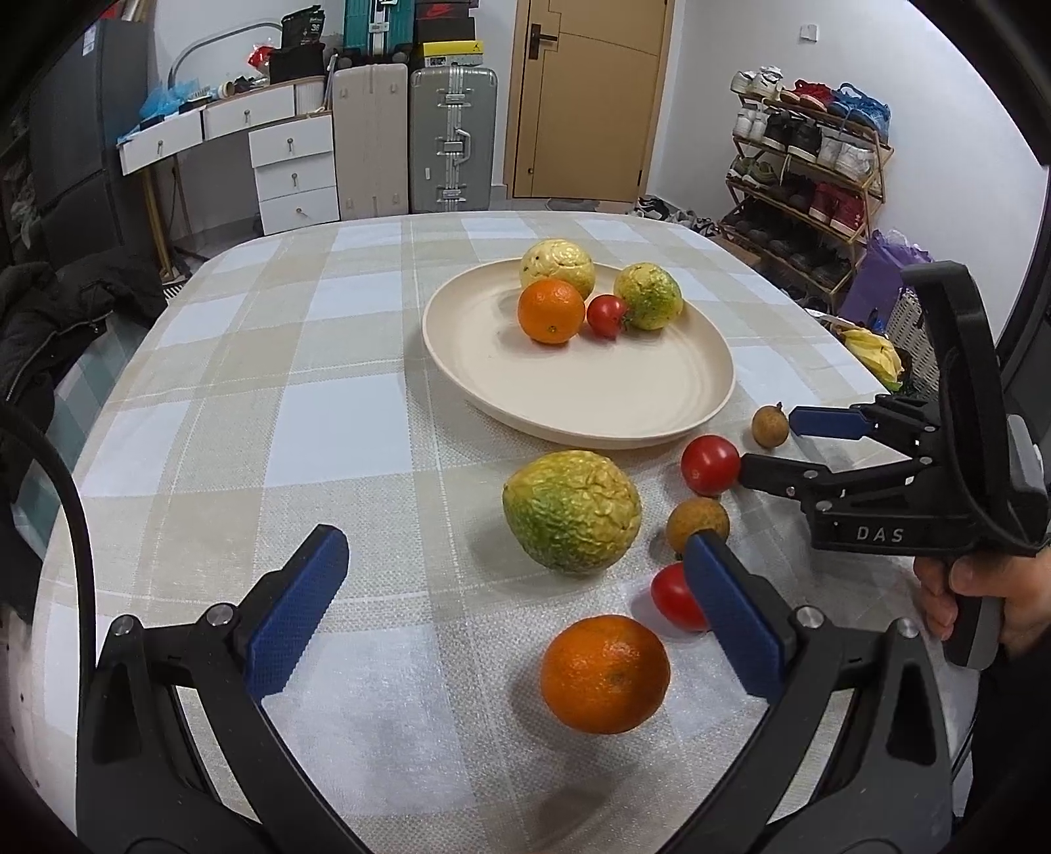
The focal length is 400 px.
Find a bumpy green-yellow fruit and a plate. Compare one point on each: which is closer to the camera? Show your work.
Bumpy green-yellow fruit: at (571, 508), depth ≈ 12.7 cm
Plate: at (640, 389), depth ≈ 23.6 cm
Comparison: 12.7 < 23.6
Closer: bumpy green-yellow fruit
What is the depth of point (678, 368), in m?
0.26
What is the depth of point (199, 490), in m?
0.16
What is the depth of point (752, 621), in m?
0.07
